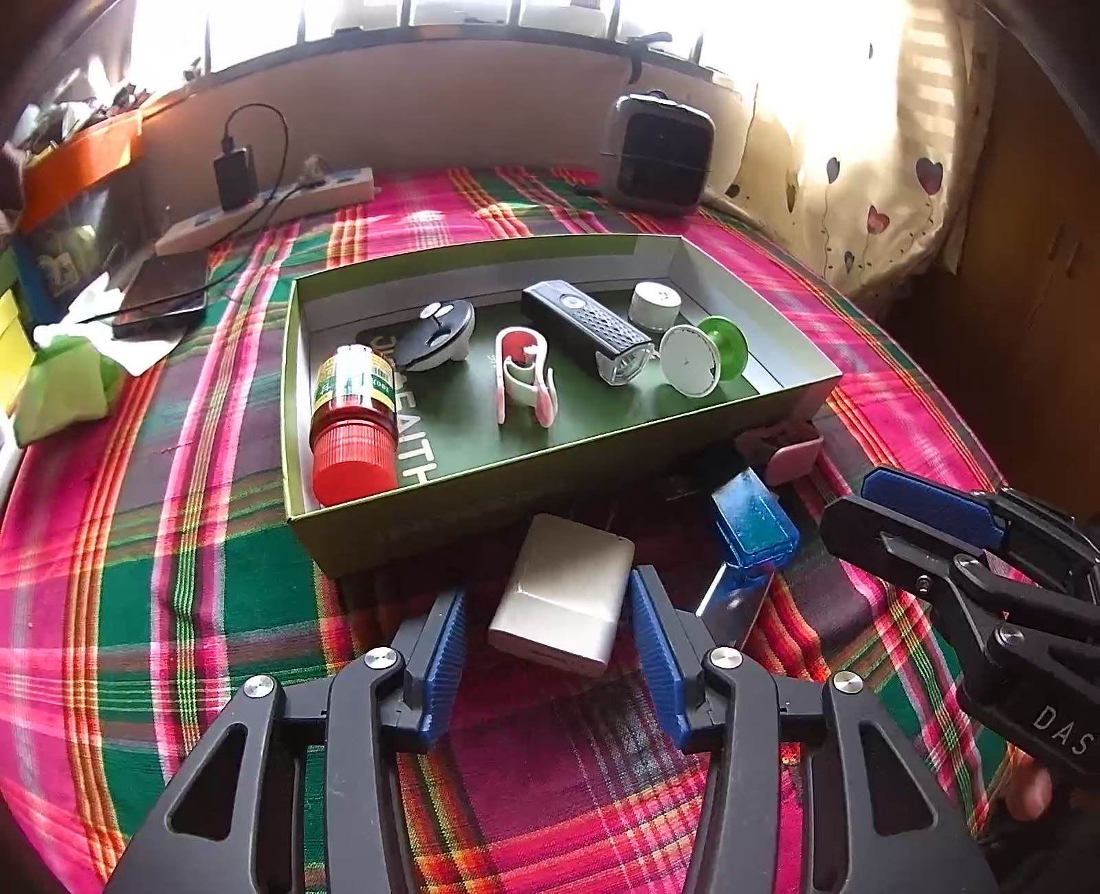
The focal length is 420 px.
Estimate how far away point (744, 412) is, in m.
0.148
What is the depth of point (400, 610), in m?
0.118
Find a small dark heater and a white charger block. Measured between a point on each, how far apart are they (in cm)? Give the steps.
Small dark heater: pixel (656, 155), depth ≈ 33.0 cm
White charger block: pixel (561, 595), depth ≈ 10.9 cm
Difference across the image ≈ 36.1 cm
Depth difference = 33.0 - 10.9 = 22.1 cm
Straight-line distance = sqrt(difference across the image^2 + depth difference^2) = sqrt(36.1^2 + 22.1^2) = 42.3 cm
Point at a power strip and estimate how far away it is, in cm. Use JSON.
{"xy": [269, 205], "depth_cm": 28.9}
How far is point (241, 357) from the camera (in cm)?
17.7
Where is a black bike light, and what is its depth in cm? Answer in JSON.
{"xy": [588, 330], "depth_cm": 17.6}
